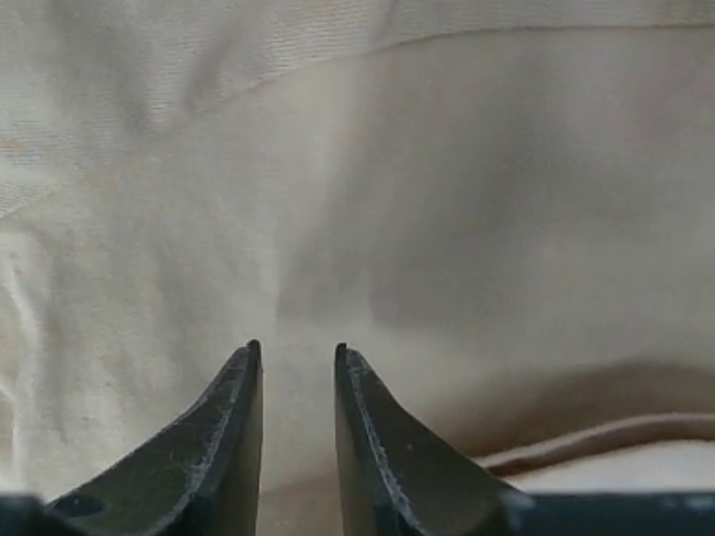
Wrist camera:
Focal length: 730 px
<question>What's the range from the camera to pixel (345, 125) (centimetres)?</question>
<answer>12.7 centimetres</answer>
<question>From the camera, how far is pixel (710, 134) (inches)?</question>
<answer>4.4 inches</answer>
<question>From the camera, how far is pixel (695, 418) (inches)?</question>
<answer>5.6 inches</answer>
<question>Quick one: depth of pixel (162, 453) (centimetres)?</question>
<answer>9.0 centimetres</answer>
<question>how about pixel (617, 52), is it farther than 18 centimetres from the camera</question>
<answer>nope</answer>
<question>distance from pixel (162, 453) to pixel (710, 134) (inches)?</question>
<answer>3.6 inches</answer>
